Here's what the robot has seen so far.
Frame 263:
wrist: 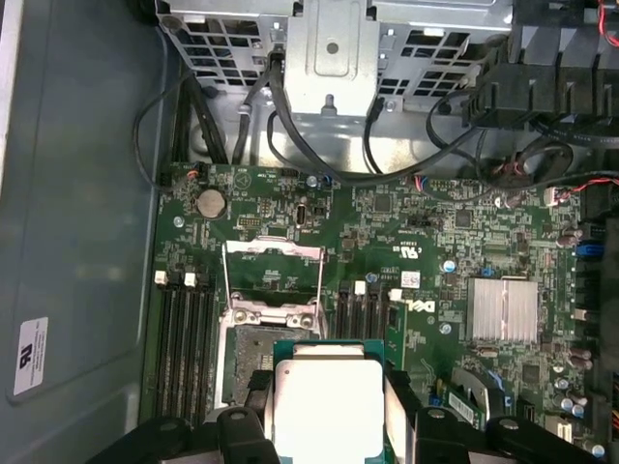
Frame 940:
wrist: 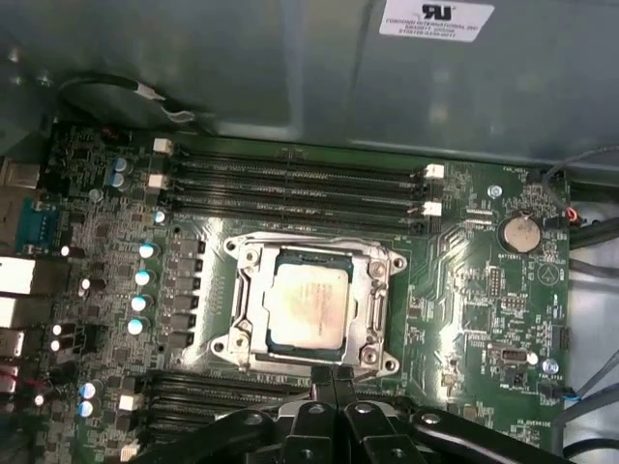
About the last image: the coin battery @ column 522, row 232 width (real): 24 millimetres
